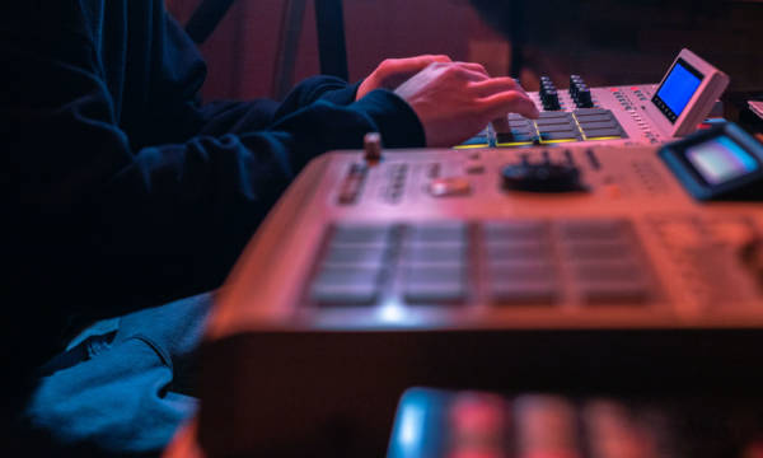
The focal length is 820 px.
distance from the blue lcd screen located at (721, 160) to the black knob located at (541, 177) is roughly 11.4 centimeters
Given the blue lcd screen located at (721, 160) and the point at (145, 295), the farther one from the lens is the point at (145, 295).
Looking through the camera, the black knob located at (541, 177) is about 48.5 centimeters away.
The range from the camera to the point at (393, 345) is 39.1 centimeters.
distance from the point at (145, 295) to the point at (740, 204) is roughly 40.6 centimeters
In the real scene, the point at (393, 345) and the point at (183, 209) are separated by 25.2 centimeters, point to point.
Between the point at (183, 209) and the point at (740, 204), the greater distance from the camera belongs to the point at (183, 209).
